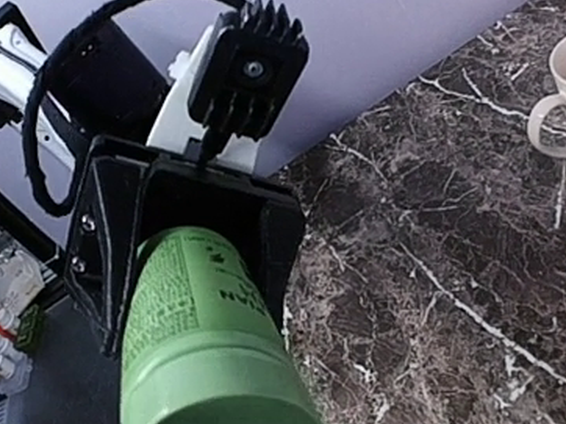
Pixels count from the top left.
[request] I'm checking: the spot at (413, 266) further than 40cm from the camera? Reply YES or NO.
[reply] YES
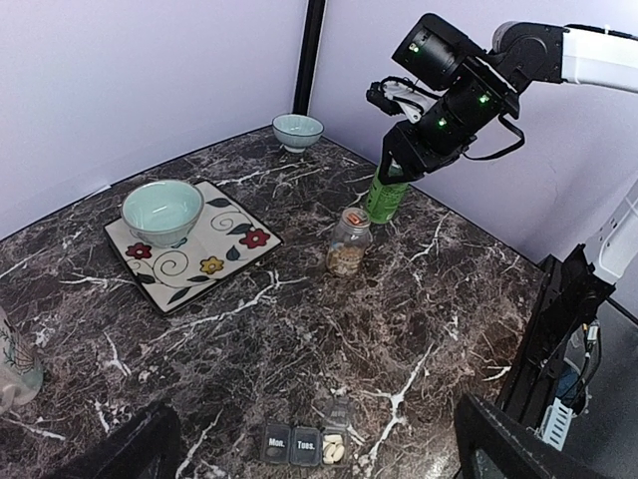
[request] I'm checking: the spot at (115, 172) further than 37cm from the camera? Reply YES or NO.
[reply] YES
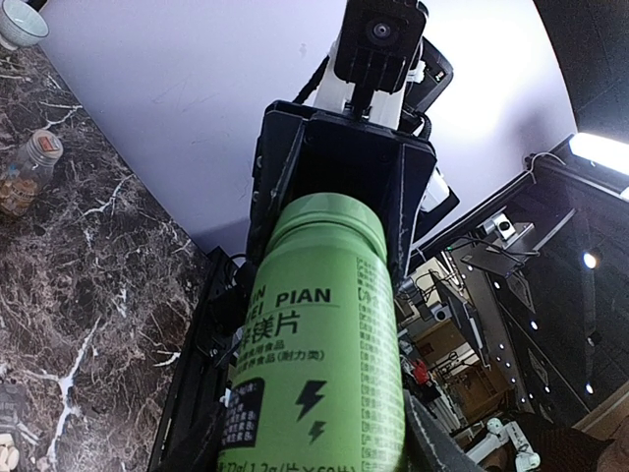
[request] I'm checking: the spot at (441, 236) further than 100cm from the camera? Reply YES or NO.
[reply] NO
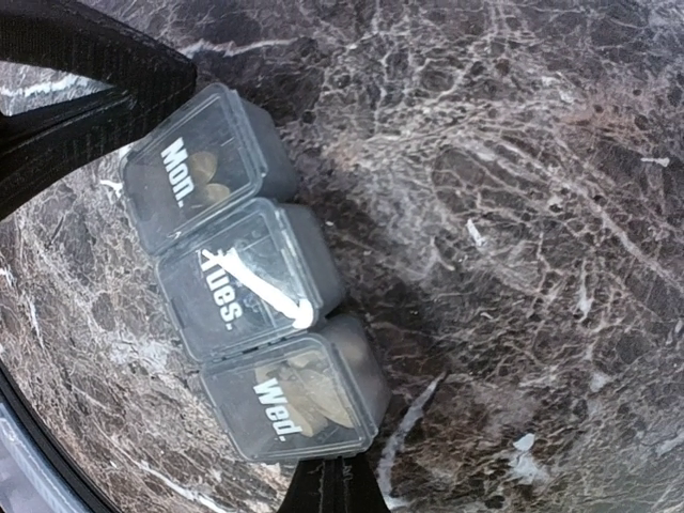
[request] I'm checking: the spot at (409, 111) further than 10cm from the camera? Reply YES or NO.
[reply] NO
